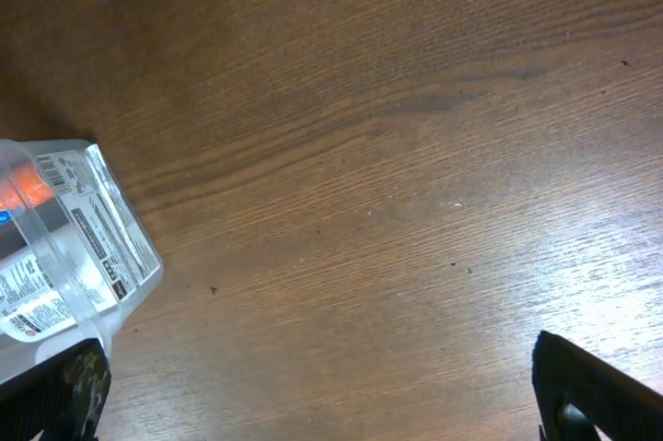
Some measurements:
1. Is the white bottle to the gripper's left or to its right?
left
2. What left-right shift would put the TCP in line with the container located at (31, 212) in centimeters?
left 13
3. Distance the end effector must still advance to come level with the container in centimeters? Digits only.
10
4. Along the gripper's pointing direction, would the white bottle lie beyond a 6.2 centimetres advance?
Yes
